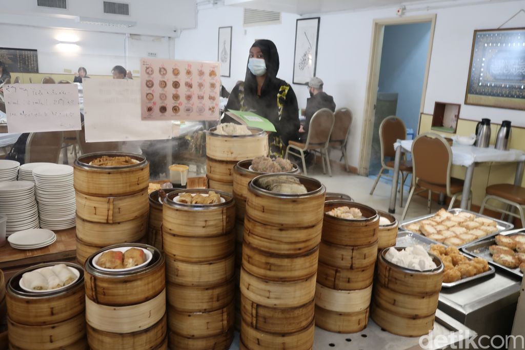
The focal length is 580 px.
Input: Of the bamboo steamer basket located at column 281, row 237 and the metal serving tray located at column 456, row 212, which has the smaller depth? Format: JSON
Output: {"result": "bamboo steamer basket"}
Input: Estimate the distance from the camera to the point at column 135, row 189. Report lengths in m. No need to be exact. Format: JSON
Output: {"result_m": 1.8}
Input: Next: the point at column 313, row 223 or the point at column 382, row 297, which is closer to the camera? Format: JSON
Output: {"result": "point at column 313, row 223"}
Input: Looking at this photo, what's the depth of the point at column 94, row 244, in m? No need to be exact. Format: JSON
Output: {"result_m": 1.8}
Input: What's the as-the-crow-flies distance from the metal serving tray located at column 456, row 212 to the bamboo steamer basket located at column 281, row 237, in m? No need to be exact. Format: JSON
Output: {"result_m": 1.5}
